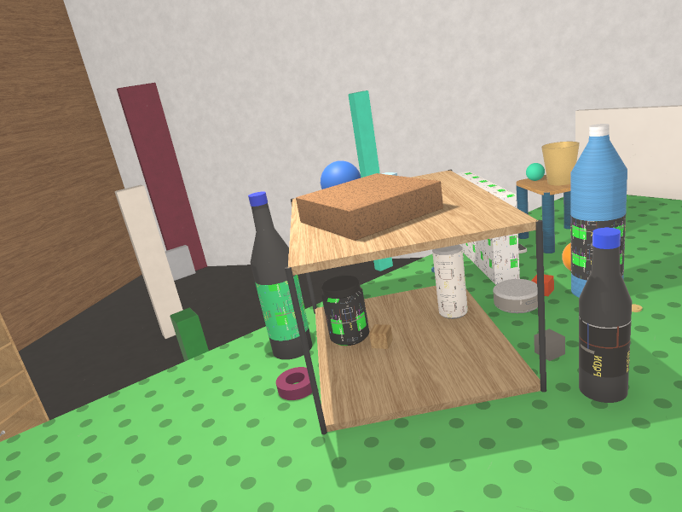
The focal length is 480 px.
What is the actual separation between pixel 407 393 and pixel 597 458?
25.3 cm

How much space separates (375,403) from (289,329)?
0.740 feet

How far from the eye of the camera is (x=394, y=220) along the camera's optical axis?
677 mm

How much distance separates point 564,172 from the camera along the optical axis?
1.090 meters

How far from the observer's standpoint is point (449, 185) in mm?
843

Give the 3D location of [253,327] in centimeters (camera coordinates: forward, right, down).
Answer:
(287.5, -51.9, 42.2)

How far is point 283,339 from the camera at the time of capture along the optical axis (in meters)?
0.866

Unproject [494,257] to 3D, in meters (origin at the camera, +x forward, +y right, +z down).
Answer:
(1.001, 0.316, 0.003)

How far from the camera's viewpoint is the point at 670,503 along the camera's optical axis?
0.496m

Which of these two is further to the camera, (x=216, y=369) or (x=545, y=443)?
(x=216, y=369)

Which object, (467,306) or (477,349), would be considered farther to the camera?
(467,306)

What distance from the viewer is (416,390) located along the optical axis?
719 millimetres

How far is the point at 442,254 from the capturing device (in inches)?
33.53

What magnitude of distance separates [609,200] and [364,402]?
533 millimetres

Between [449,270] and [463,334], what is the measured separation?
11.2 centimetres

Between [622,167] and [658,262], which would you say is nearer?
[622,167]

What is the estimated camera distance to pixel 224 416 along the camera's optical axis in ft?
2.483
